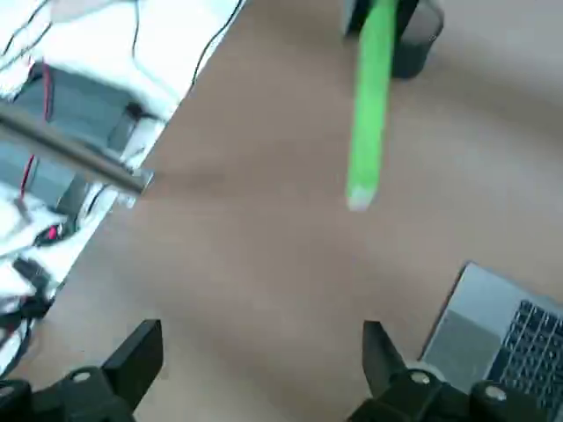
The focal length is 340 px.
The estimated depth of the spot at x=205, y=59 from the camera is 69.9 centimeters.
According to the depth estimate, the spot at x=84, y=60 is 73.9 centimeters from the camera.
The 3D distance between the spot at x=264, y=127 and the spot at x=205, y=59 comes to 20.7 centimeters.
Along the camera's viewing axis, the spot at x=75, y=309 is 62.6 centimeters out.
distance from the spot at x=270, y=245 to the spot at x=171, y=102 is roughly 35.8 centimeters
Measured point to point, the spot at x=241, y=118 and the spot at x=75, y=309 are 47.3 centimeters apart.
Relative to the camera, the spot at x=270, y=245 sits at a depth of 59.9 centimeters.
